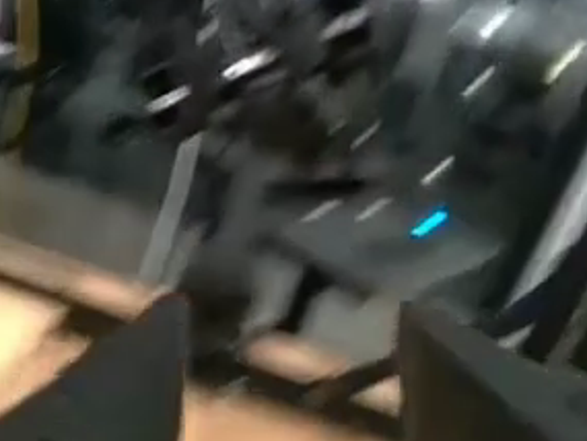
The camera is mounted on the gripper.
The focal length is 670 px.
In the real scene, the spot at pixel column 452, row 421 and the spot at pixel column 585, row 413 are separated by 1.9 centimeters, point to point.
The distance between the camera and the spot at pixel column 585, row 413 comes out to 7.2 centimeters.
From where the picture was taken, the spot at pixel column 452, row 421 is about 8.7 centimeters away.
